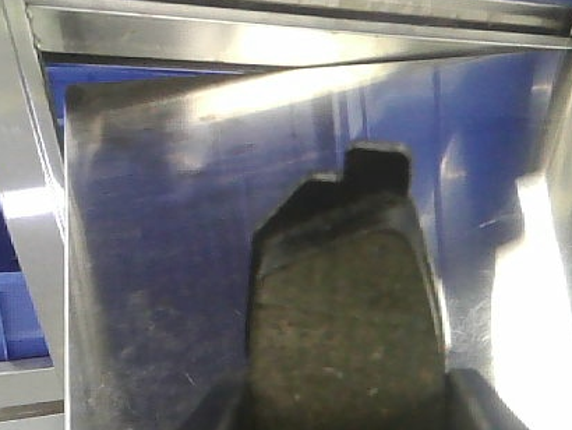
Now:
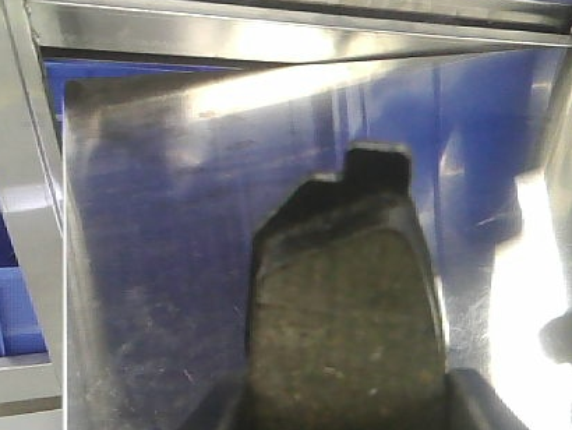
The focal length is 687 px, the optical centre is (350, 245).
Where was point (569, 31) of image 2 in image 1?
[569, 33]
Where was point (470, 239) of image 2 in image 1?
[471, 241]
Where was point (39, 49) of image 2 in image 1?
[41, 54]
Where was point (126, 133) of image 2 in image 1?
[127, 137]
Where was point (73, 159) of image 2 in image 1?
[74, 164]
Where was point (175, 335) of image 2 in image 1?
[176, 339]
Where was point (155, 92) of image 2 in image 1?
[156, 97]
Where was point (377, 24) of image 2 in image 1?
[377, 27]
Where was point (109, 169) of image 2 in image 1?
[110, 173]
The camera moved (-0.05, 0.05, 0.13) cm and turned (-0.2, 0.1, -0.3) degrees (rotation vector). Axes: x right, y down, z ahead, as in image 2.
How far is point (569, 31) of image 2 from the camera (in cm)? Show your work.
In image 1: (569, 33)
Lens distortion: small
Corrected for the turn = (569, 33) rotated by (0.2, -0.1, 0.3) degrees = (569, 32)
Parallax in y = 32 − 31 = 1 px, too small to triangulate
Depth ≈ 78.7 cm
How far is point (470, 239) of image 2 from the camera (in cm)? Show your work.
In image 1: (471, 241)
Lens distortion: small
Corrected for the turn = (471, 241) rotated by (0.2, -0.1, 0.3) degrees = (470, 239)
Parallax in x = 470 − 470 = 0 px, too small to triangulate
Depth ≈ 49.6 cm
